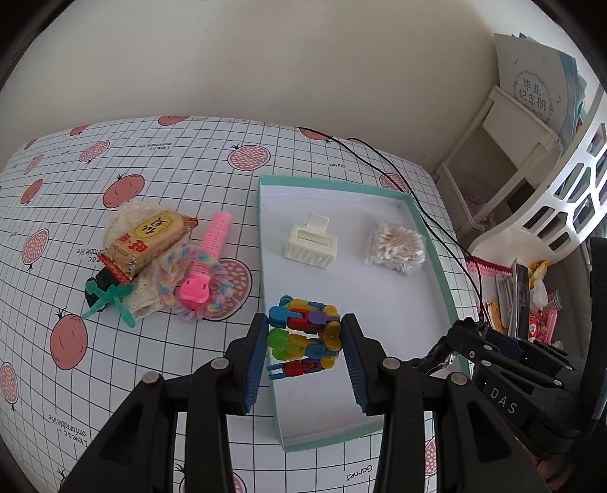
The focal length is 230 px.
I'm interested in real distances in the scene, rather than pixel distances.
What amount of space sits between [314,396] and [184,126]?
18.31 inches

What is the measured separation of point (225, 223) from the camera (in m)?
0.234

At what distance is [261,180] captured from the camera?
0.272 metres

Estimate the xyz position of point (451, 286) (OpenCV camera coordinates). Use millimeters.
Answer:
(227, 40, 301)

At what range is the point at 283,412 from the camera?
7.00 inches

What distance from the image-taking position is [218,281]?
0.203 metres

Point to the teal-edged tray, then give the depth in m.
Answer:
(436, 258), 0.278 m

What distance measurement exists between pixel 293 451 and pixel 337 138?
1.582 ft

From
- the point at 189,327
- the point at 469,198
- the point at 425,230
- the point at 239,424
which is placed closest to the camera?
the point at 239,424

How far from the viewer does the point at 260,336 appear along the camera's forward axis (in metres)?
0.100

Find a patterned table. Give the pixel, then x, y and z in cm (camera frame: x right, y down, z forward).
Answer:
(165, 351), at (-12.8, 8.5, 17.9)

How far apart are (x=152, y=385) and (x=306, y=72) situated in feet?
1.698

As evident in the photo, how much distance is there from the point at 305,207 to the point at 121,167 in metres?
0.306

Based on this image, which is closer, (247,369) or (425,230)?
(247,369)

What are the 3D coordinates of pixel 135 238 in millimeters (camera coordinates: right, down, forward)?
(-146, -19, 165)

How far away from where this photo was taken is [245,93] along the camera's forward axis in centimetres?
39.1

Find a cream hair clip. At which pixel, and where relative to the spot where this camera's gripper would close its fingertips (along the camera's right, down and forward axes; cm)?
[310,245], offset (0.8, -5.0, 10.2)

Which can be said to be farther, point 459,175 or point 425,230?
point 459,175

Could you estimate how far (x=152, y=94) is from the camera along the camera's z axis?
1.142ft

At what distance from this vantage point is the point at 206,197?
0.274 meters
